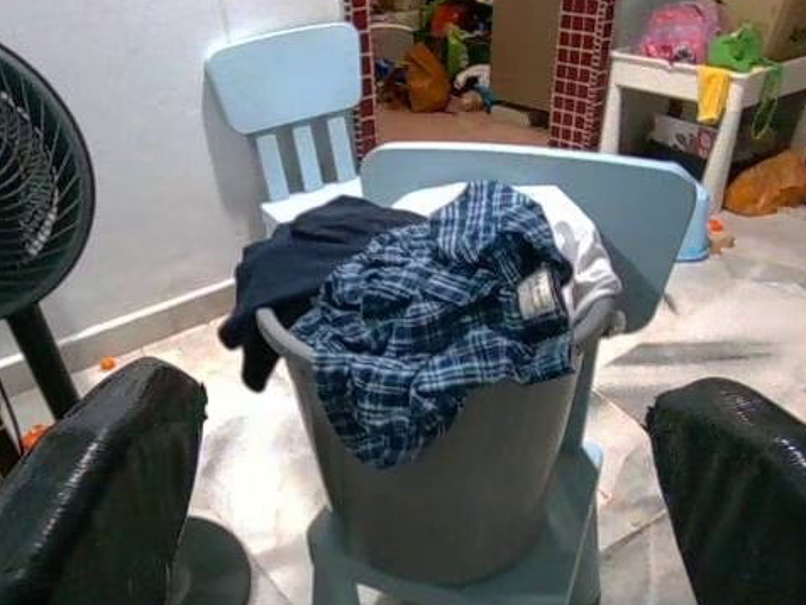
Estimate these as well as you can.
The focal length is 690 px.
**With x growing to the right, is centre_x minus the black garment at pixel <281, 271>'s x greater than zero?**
yes

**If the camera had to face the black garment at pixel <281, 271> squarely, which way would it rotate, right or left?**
left

